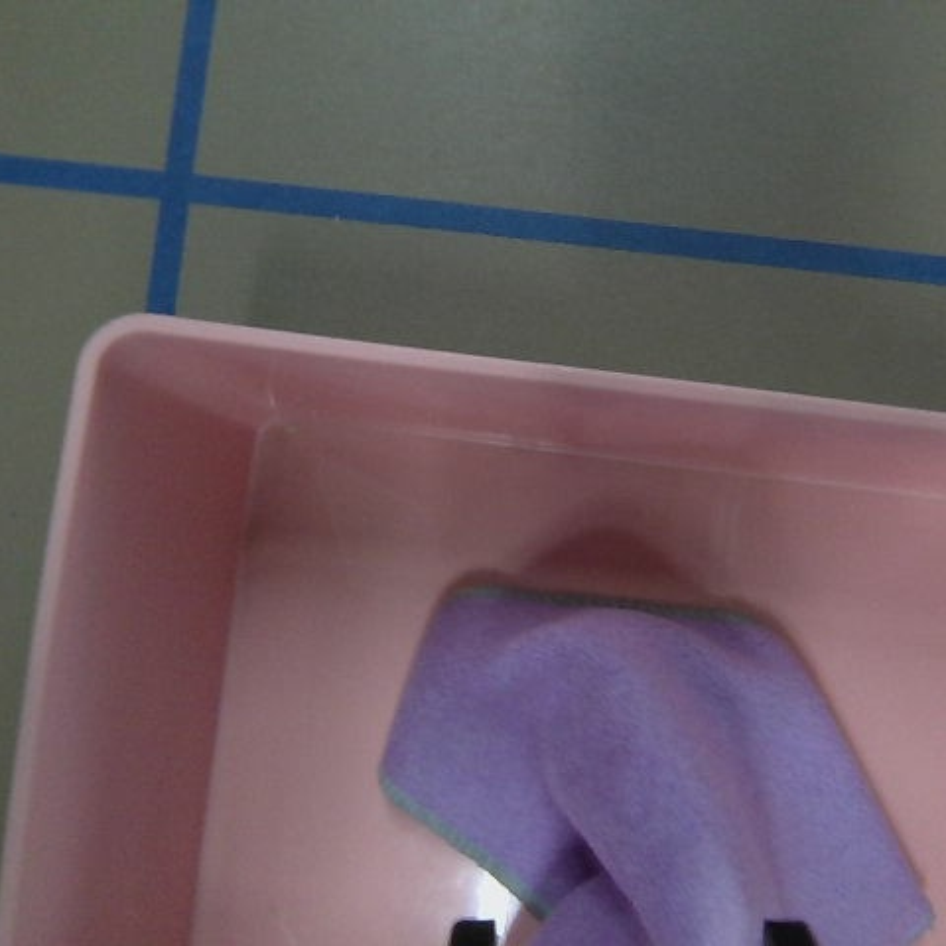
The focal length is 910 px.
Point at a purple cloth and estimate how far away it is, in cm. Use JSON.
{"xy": [651, 749], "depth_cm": 24.4}
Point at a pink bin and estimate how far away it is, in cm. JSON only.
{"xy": [158, 651], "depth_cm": 25.9}
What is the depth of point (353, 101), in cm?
32.2
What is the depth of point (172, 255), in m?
0.32
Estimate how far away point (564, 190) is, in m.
0.32
